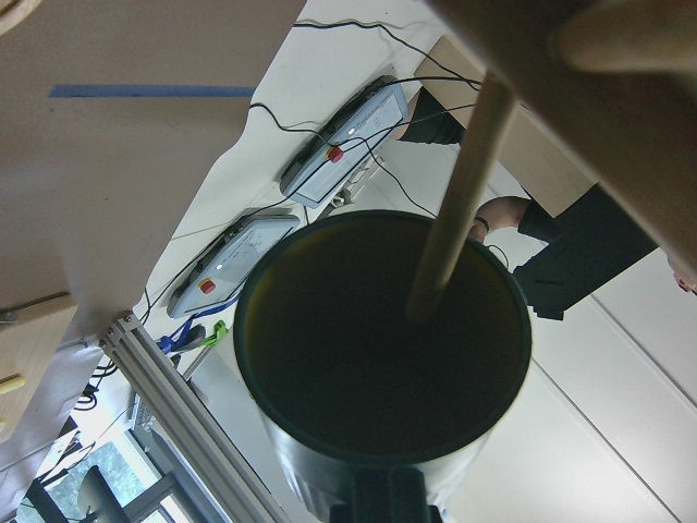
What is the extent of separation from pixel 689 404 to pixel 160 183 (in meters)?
2.48

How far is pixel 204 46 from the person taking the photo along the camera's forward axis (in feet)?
1.25

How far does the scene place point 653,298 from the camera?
2165 mm

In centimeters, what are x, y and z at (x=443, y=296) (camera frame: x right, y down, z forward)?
(3.1, 1.1, 16.4)

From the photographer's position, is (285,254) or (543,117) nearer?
(543,117)

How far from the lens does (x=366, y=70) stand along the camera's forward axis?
849 mm

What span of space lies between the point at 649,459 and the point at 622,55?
2.76m

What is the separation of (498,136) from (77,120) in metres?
0.33

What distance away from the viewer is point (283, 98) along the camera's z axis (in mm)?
737

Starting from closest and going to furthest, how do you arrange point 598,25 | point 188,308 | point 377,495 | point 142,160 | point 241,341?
1. point 598,25
2. point 377,495
3. point 241,341
4. point 142,160
5. point 188,308

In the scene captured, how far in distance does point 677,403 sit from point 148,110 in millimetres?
2527

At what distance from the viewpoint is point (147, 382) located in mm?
654

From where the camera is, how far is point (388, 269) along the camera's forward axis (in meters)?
0.17

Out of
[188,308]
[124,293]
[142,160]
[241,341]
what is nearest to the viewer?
[241,341]

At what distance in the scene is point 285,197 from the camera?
41.72 inches

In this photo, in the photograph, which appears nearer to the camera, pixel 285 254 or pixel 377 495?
pixel 377 495

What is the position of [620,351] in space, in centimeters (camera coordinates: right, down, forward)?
(121.6, 39.0, 227.0)

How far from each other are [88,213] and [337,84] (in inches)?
19.46

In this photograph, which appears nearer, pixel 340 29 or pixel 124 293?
pixel 124 293

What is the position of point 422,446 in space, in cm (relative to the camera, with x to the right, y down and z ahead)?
(2.6, 6.4, 17.9)

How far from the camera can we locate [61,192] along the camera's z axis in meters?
0.40

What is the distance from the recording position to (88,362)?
0.73 metres

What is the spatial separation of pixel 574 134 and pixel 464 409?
105 millimetres
